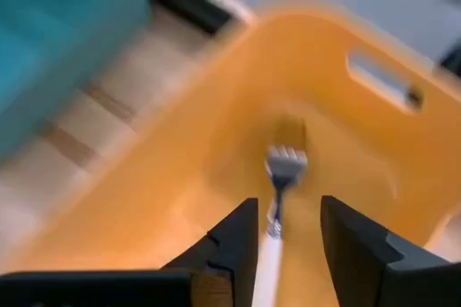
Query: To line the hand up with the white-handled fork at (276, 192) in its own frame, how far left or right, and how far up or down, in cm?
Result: 0.1 left, 3.3 down
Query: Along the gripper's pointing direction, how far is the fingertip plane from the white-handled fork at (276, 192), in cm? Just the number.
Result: 7.9
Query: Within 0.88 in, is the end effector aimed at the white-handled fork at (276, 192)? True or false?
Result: false
